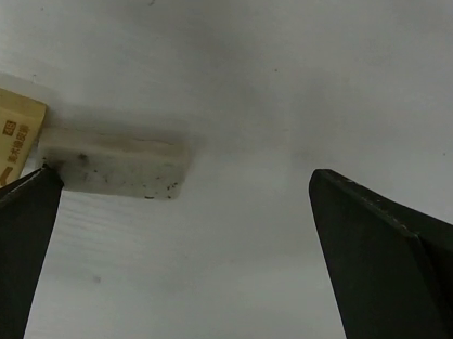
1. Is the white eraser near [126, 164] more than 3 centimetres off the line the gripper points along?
nope
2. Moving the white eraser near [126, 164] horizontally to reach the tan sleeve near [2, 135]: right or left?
left
